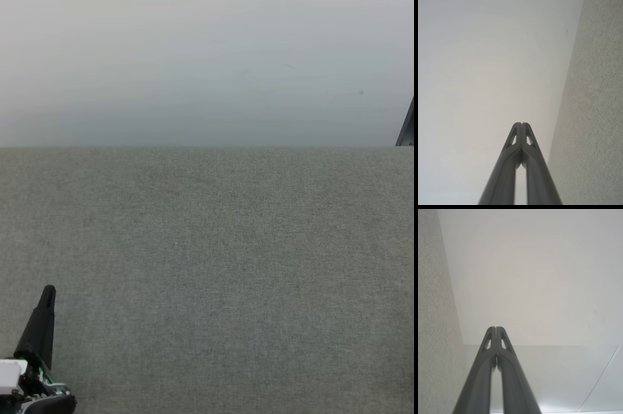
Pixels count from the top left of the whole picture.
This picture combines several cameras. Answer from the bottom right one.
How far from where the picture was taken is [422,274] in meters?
0.203

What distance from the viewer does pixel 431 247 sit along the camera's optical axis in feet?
0.771

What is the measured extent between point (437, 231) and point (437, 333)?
8.66 inches

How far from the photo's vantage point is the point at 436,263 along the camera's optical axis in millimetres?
254

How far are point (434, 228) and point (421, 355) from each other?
249 mm

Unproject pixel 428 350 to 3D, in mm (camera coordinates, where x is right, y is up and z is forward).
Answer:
(-159, -67, 221)

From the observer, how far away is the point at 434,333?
0.242 metres

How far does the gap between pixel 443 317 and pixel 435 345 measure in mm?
67

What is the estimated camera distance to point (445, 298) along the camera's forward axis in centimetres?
30.0

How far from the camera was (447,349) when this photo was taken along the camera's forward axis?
0.310 metres

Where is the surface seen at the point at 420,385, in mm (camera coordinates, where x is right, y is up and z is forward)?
(-159, -119, 202)

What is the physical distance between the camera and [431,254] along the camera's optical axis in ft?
0.765

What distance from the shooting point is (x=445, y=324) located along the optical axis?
0.295 meters

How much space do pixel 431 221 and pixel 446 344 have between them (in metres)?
0.264

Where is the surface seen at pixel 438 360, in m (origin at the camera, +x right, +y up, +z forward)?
(-0.165, -0.101, 0.263)

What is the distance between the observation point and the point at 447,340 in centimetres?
30.6
